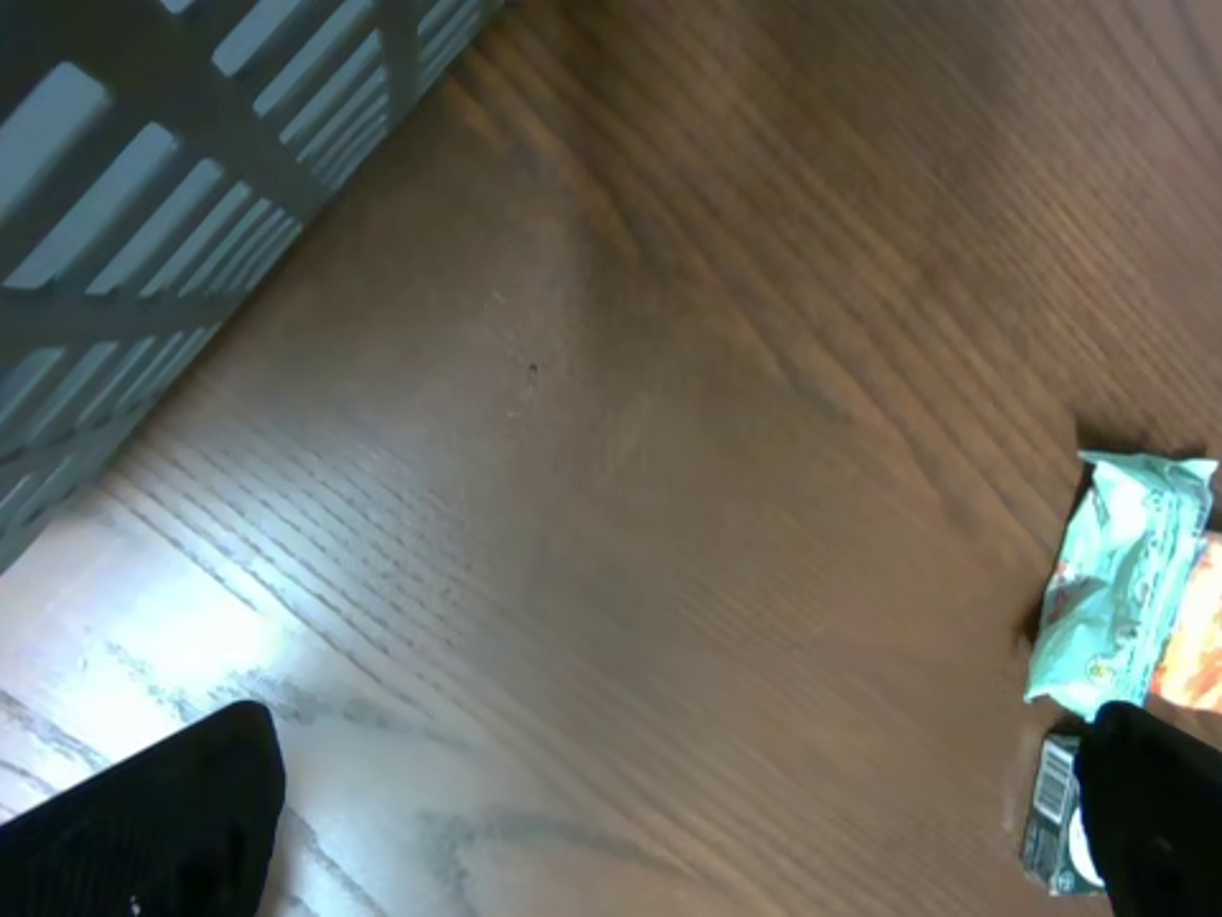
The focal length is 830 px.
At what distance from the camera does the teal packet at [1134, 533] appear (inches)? 13.0
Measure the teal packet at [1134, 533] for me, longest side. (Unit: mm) 110
